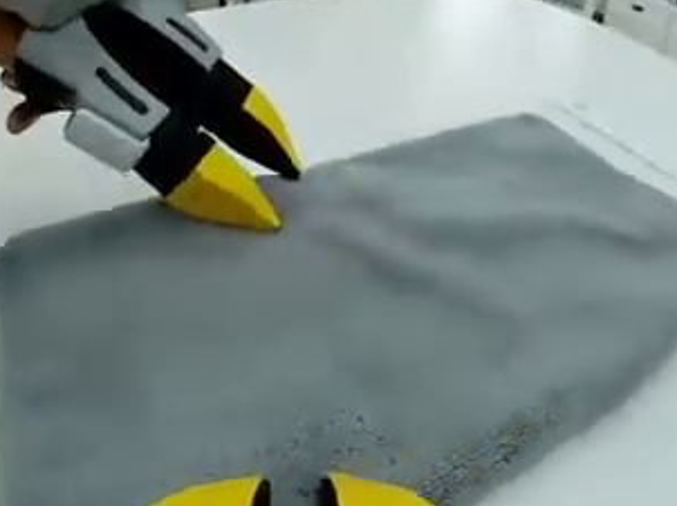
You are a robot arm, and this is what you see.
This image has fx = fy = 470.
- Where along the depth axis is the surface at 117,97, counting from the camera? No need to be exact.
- The surface at 117,97 sits about 0.17 m away.
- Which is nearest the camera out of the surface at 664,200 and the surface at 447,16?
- Should be the surface at 664,200.
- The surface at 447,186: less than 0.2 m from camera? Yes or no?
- no
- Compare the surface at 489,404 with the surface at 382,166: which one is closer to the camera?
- The surface at 489,404, it seems.
